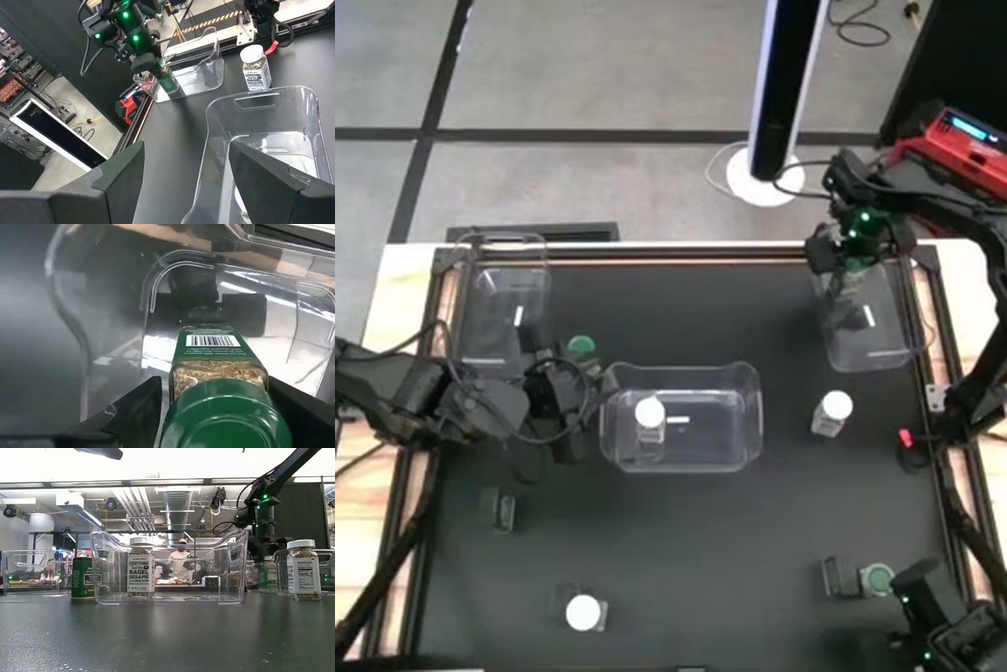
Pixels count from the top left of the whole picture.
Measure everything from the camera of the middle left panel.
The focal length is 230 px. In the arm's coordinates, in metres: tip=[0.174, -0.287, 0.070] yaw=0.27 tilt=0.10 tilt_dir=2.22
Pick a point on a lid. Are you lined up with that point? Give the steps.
Lid: pixel (227, 434)
Going straight down, the gripper lands at: (217, 387)
Error right in the image ≈ 0.001 m
Error up in the image ≈ 0.000 m
Image right, in the arm's axes = (cos(yaw), sin(yaw)) = (cos(0.27), sin(0.27)) = (0.964, 0.267)
Image up, in the arm's axes = (-sin(yaw), cos(yaw)) = (-0.267, 0.964)
Move = error right × image right + error up × image up = 0.001 × (0.964, 0.267) + 0.000 × (-0.267, 0.964) = (0.001, 0.000) m
Goal = tip + move = (0.174, -0.287) + (0.001, 0.000) = (0.175, -0.287) m
Distance to move = √(0.001² + 0.000²) = 0.001 m
Lined up (within 0.02 m)? 0.001 < 0.02, so yes
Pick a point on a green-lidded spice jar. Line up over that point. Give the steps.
Green-lidded spice jar: pixel (217, 392)
Going straight down, the gripper lands at: (217, 387)
Error right in the image ≈ -0.002 m
Error up in the image ≈ 0.012 m (as if seen from straight overhead; perspective puts the point's pixel below the landing spot)
Image right, in the arm's axes = (cos(yaw), sin(yaw)) = (cos(0.27), sin(0.27)) = (0.964, 0.267)
Image up, in the arm's axes = (-sin(yaw), cos(yaw)) = (-0.267, 0.964)
Move = error right × image right + error up × image up = -0.002 × (0.964, 0.267) + 0.012 × (-0.267, 0.964) = (-0.005, 0.011) m
Goal = tip + move = (0.174, -0.287) + (-0.005, 0.011) = (0.169, -0.276) m
Distance to move = √((-0.005)² + 0.011²) = 0.012 m
Lined up to begin with (within 0.02 m)? 0.012 < 0.02, so yes
